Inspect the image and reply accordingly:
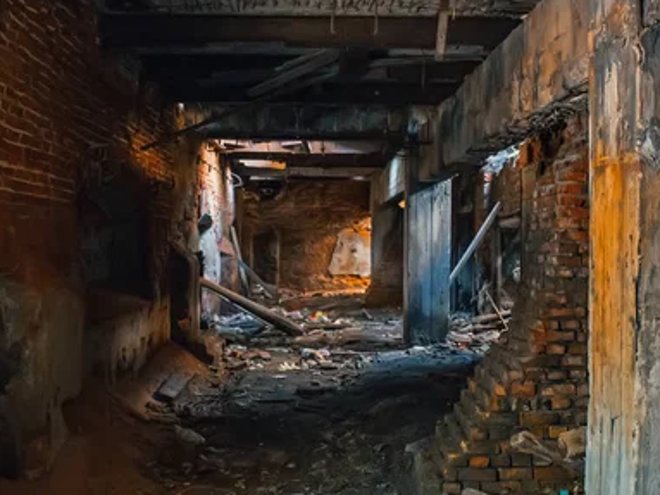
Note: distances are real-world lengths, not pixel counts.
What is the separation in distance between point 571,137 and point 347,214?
13850 mm

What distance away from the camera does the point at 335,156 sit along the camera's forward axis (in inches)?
405

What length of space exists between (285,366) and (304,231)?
1024cm

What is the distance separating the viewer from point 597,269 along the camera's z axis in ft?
8.09

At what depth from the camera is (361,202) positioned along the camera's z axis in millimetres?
17249

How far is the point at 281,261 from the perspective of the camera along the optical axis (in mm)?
18131

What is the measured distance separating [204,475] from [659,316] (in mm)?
3269

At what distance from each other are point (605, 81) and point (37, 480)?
361 cm

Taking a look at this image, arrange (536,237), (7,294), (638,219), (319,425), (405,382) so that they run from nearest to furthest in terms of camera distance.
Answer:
1. (638,219)
2. (7,294)
3. (536,237)
4. (319,425)
5. (405,382)

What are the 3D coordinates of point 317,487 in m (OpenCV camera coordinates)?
(-0.09, 1.63, 4.15)

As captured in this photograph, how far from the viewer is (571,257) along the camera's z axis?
3856mm

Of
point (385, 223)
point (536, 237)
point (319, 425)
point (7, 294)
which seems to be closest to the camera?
point (7, 294)

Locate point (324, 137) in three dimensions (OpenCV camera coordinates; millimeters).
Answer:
(-73, -1479, 7960)

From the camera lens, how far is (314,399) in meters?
6.40

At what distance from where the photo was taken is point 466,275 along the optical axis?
12898mm

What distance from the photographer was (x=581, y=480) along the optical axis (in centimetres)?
376

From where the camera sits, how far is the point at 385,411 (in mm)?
5589

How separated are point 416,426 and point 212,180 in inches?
255

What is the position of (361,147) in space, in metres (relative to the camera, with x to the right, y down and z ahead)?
(0.49, -1.61, 9.59)

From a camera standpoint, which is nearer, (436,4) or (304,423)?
(436,4)

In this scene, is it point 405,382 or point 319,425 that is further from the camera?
point 405,382

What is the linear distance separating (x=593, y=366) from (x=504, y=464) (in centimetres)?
165

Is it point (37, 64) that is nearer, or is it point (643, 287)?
point (643, 287)
